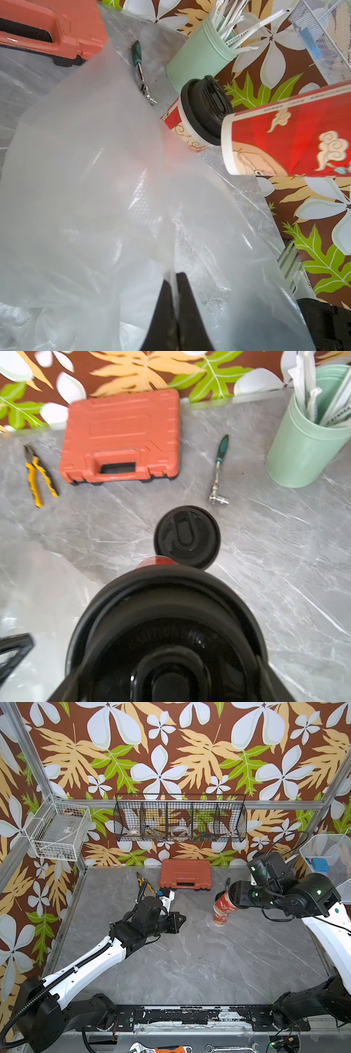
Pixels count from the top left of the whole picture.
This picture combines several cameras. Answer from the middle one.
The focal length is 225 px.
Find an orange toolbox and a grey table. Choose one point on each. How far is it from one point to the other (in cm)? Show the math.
Orange toolbox: pixel (120, 437), depth ≈ 49.0 cm
Grey table: pixel (324, 576), depth ≈ 41.3 cm
Gap across the image ≈ 47.6 cm
Depth gap = 49.0 - 41.3 = 7.7 cm
Distance = sqrt(gap across the image^2 + depth gap^2) = sqrt(47.6^2 + 7.7^2) = 48.2 cm
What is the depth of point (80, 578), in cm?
49.6
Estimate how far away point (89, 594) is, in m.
0.485
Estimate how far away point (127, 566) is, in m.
0.484
